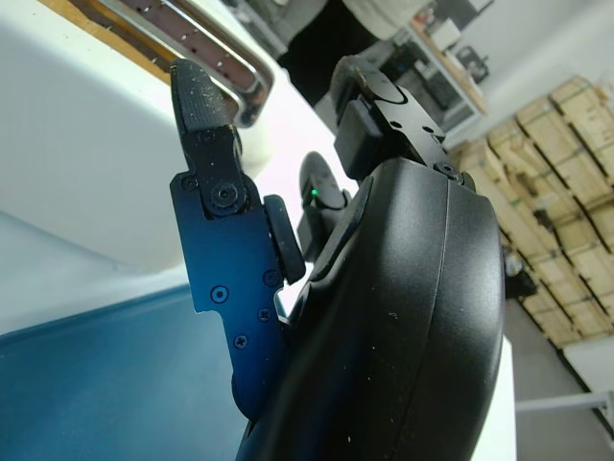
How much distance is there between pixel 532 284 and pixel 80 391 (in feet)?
12.02

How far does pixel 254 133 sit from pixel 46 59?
0.293ft

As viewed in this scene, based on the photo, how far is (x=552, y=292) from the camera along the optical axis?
277.4 centimetres

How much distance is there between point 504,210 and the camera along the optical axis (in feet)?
9.43

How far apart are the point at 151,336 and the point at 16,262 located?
104mm

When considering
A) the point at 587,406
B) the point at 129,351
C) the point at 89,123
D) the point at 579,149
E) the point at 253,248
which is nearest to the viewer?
the point at 253,248

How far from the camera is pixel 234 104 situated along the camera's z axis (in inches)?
6.65

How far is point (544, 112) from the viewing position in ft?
8.29

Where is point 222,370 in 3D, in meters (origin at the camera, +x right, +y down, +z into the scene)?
(-0.064, 0.120, 0.241)

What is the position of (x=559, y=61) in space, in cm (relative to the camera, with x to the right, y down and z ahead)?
(238.1, -150.1, 256.0)

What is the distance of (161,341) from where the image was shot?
0.23 meters

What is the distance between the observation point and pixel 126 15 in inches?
6.10

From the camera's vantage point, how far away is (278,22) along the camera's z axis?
258.9cm

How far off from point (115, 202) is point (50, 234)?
0.09 m

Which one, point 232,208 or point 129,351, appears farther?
point 129,351

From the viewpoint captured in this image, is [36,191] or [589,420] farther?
[589,420]

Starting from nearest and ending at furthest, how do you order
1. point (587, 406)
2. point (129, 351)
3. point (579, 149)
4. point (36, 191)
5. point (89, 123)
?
point (89, 123) → point (36, 191) → point (129, 351) → point (587, 406) → point (579, 149)

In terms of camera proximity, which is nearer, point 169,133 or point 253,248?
point 253,248

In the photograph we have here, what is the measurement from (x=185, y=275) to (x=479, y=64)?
3.67 meters

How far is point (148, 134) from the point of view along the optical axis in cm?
13.6

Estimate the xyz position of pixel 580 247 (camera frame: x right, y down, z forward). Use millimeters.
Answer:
(2556, 188, 2571)

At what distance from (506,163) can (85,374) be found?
3.46 metres

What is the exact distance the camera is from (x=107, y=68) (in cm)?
11.9
